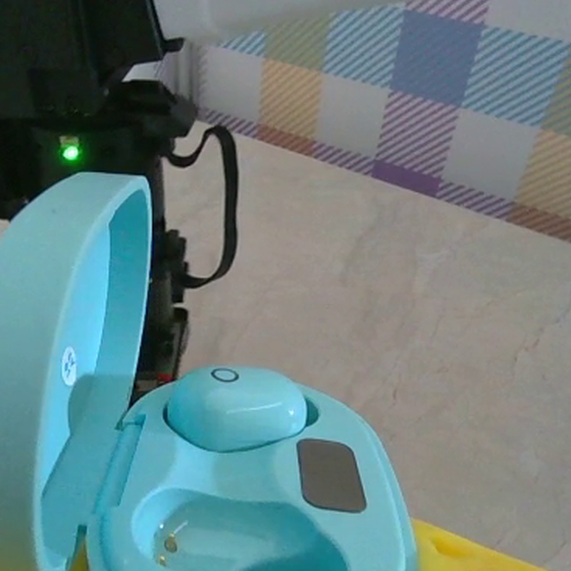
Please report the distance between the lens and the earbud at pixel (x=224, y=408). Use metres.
Depth: 0.086 m.

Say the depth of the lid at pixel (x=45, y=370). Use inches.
Maybe 2.1 in.

